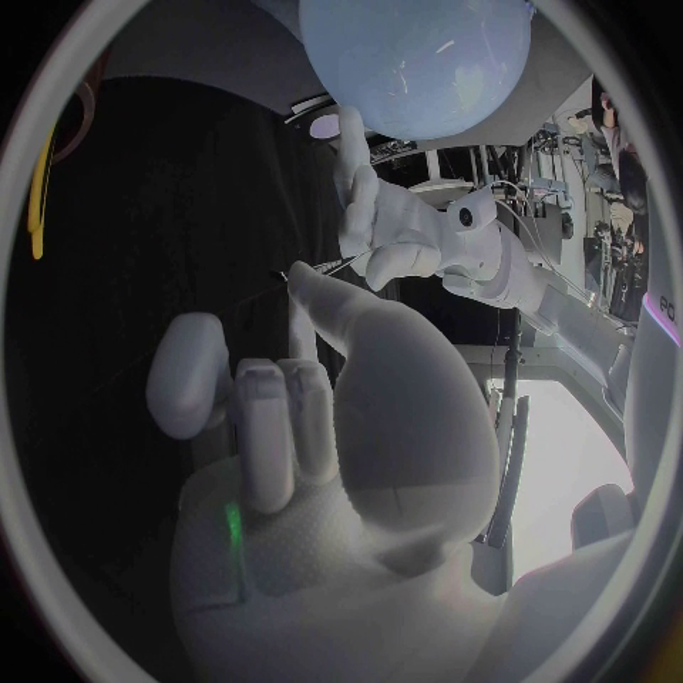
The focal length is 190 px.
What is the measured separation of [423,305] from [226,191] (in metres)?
2.63

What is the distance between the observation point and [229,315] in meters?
0.54

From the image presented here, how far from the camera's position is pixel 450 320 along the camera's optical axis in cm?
248.9

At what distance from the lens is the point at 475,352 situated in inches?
91.23

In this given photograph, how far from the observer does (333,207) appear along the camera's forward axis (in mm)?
1004

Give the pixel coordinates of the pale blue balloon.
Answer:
(414,59)

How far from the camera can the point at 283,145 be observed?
64.4 cm

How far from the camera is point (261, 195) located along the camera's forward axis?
1.937 feet

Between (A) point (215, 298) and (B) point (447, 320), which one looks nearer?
(A) point (215, 298)

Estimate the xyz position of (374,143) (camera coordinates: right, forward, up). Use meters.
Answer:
(0.109, 0.423, 0.447)

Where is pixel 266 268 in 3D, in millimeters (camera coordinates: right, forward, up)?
(-256, 657, 214)

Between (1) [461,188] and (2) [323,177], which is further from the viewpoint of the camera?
(1) [461,188]

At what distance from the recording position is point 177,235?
0.37 m

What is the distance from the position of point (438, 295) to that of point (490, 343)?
104.7 cm

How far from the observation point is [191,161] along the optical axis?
356 millimetres

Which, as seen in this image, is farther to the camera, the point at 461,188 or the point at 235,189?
the point at 461,188

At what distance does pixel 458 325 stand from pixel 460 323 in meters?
0.03

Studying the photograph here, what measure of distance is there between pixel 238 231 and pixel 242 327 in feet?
0.85
